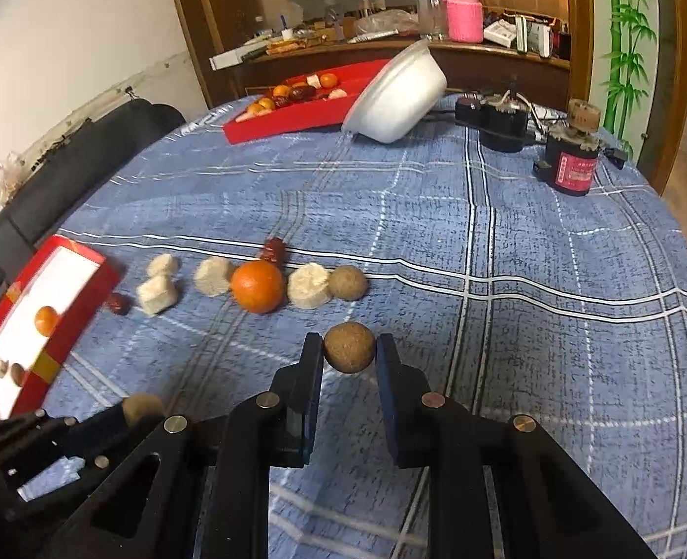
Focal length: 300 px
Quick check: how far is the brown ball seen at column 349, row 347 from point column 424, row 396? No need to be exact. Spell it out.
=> four centimetres
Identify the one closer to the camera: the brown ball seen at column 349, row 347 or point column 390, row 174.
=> the brown ball seen at column 349, row 347
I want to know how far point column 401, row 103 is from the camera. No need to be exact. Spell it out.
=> twenty-five centimetres
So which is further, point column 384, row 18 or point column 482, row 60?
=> point column 384, row 18
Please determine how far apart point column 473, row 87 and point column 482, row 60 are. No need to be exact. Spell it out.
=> seven centimetres
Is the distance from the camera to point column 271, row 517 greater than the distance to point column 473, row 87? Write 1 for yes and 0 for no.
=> 0
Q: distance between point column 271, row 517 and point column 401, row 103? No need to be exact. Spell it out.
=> thirty-three centimetres
